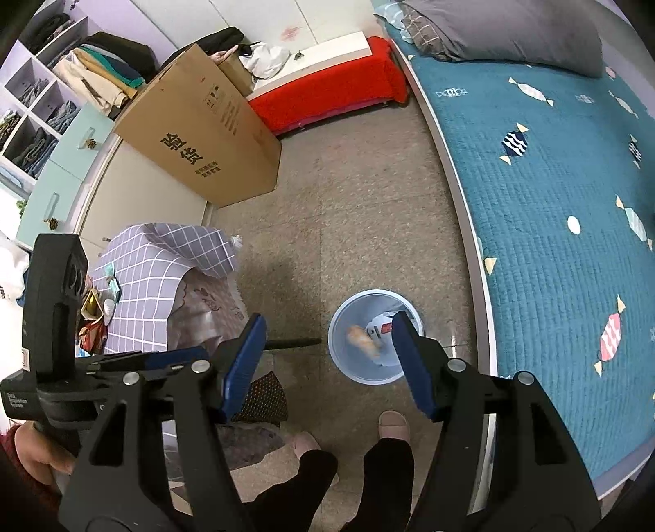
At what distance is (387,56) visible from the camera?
35.58 inches

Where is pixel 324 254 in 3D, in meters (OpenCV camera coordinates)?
(-0.020, 0.007, 1.043)

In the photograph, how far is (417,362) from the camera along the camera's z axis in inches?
3.25

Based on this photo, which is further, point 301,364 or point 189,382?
point 301,364

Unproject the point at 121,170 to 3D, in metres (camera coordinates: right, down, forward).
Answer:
(-0.959, -0.378, 0.823)

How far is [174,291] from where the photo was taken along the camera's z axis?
0.301m

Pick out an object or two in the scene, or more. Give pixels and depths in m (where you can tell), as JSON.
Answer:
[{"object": "pale blue waste bin", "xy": [340, 356], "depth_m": 0.645}, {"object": "orange-and-white plastic bag", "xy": [363, 339], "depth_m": 0.775}, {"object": "big cardboard box", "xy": [201, 135], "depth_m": 0.900}, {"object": "grey checked tablecloth", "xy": [143, 278], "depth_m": 0.331}, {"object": "teal quilt", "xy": [553, 197]}, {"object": "red bench", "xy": [324, 94], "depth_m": 1.100}]

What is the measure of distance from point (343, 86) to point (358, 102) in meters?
0.127

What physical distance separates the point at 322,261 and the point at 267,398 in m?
0.588

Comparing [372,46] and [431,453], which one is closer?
[431,453]

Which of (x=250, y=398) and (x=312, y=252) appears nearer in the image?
(x=250, y=398)

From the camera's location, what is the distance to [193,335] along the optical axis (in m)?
0.328

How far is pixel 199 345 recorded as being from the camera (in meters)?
0.330

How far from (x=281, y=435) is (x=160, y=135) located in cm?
128.2

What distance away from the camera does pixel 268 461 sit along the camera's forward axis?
79.0cm

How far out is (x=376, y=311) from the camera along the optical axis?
79.1 cm

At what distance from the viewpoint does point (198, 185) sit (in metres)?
1.216

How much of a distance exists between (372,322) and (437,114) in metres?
0.695
